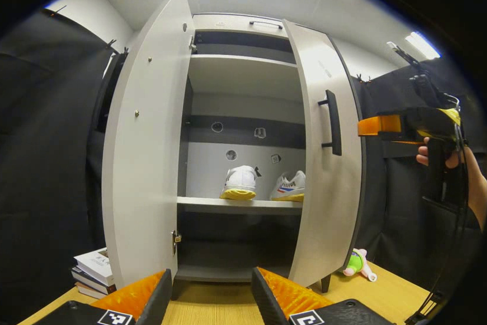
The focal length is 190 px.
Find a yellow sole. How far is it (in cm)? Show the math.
Pixel: (233, 194)
Opposite edges: (221, 194), (255, 194)
Size in the image = 255 - 221 = 34 px
Real size ≈ 7.1 cm
Distance from the camera = focal length × real size / size in the image = 190 × 7.1 / 34 = 39.7 cm
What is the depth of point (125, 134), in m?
0.174
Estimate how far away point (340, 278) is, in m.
0.483
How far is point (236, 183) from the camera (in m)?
0.376
